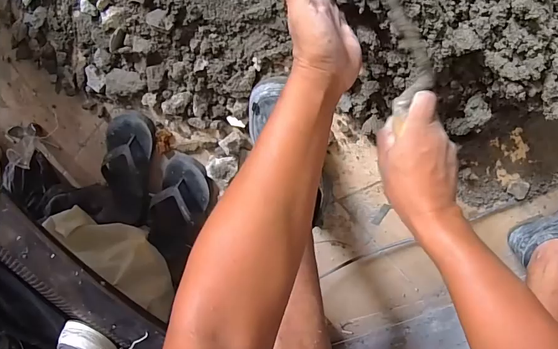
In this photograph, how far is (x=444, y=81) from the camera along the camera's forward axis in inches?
17.15

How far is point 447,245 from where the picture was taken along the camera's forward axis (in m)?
0.32

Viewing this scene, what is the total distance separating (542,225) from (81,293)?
754 millimetres

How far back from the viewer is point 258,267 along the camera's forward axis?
0.875ft

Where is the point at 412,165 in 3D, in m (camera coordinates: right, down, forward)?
(0.125, -0.009, 0.344)

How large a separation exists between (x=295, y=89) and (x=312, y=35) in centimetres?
4.8

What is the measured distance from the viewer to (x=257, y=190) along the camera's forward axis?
0.949ft

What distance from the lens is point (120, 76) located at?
60.5 centimetres

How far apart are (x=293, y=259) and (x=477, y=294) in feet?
0.55

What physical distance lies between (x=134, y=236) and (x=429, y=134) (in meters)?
0.66

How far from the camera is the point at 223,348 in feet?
0.79

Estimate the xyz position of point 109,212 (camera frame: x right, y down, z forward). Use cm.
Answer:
(-40.2, 7.8, 82.5)

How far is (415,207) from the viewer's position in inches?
13.42

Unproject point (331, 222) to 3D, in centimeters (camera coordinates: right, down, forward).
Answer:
(10.5, 9.6, 75.5)

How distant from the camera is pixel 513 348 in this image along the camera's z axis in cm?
25.3

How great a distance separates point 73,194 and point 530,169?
98.2cm

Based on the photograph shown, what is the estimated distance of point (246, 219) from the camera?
0.28 metres
